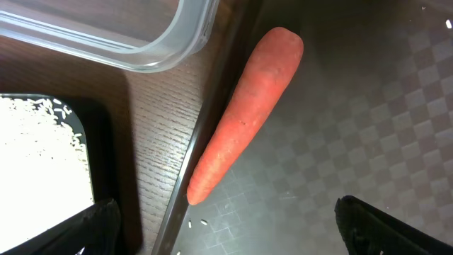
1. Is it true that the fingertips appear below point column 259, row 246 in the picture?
No
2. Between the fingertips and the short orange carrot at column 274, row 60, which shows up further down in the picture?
The fingertips
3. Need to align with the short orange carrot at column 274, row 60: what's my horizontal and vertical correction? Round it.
Right: 3 cm, up: 5 cm
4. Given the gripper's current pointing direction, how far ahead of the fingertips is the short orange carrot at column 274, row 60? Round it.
7 cm
